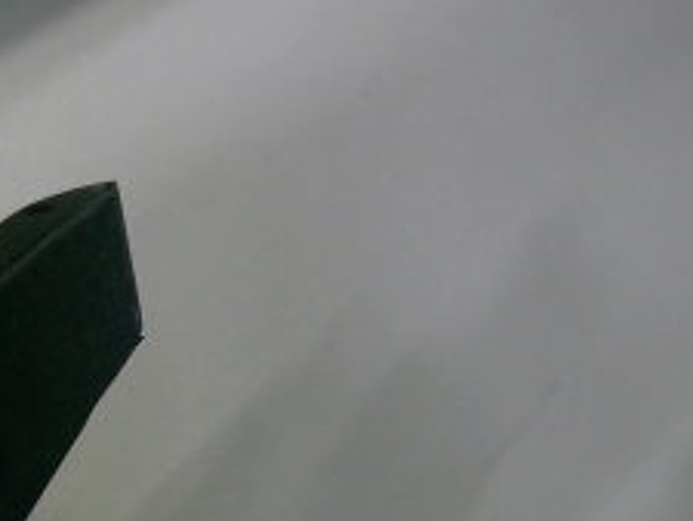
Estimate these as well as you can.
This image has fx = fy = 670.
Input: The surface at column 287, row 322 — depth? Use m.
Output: About 0.144 m.
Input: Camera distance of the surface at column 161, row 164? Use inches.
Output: About 6.5 in.
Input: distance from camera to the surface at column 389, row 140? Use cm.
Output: Somewhere near 16.7 cm.
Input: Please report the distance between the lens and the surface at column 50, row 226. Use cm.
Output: Estimated at 8.5 cm.
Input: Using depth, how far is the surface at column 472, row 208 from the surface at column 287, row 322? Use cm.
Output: I get 5.1 cm.
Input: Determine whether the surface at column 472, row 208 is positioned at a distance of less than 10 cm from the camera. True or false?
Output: false
